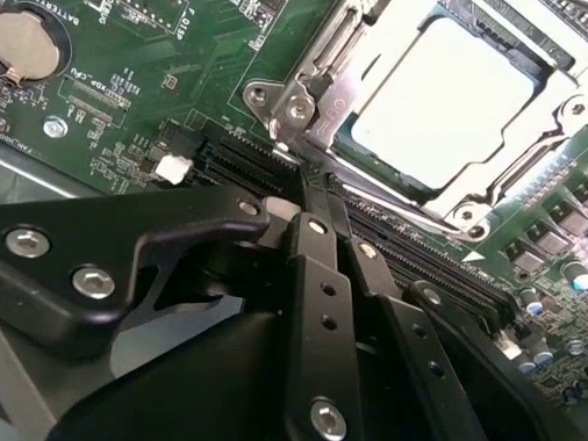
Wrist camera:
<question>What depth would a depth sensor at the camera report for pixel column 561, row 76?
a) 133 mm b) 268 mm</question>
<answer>a)</answer>
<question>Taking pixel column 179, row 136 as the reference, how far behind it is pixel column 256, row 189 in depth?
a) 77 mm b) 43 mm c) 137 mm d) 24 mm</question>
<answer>d)</answer>
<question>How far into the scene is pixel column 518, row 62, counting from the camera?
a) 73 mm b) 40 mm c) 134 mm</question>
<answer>c)</answer>
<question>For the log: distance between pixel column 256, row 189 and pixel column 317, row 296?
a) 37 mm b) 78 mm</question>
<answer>b)</answer>
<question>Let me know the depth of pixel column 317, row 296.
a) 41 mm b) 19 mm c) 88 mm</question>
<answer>c)</answer>
